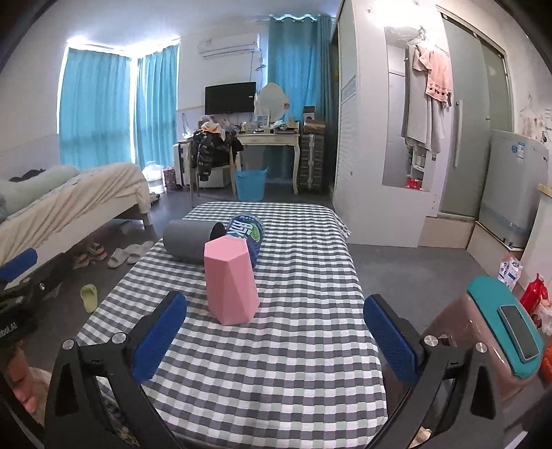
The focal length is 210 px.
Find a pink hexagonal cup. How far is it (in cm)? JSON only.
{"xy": [233, 296], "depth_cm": 22.6}
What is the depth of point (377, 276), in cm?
110.7
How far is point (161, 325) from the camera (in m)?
0.075
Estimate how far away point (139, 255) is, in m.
1.214
